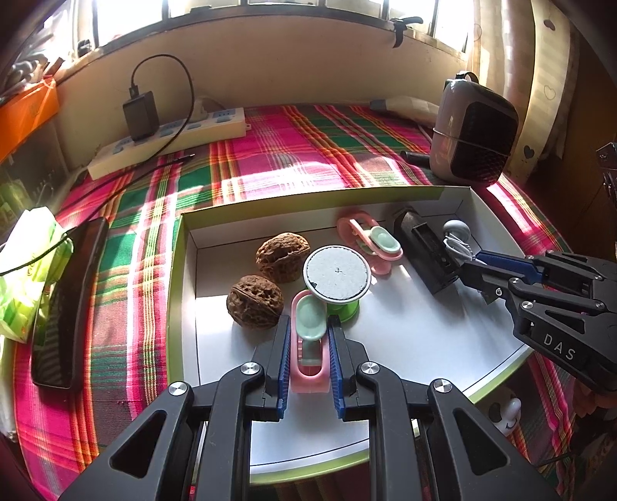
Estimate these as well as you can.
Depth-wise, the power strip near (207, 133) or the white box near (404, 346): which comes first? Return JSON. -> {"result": "white box"}
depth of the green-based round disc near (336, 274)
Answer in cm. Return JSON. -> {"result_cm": 12}
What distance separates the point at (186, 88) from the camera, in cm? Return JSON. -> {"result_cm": 29}
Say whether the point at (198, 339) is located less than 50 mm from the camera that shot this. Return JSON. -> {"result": false}
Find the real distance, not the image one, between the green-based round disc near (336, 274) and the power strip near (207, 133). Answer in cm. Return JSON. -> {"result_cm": 27}
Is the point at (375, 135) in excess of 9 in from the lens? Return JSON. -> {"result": true}
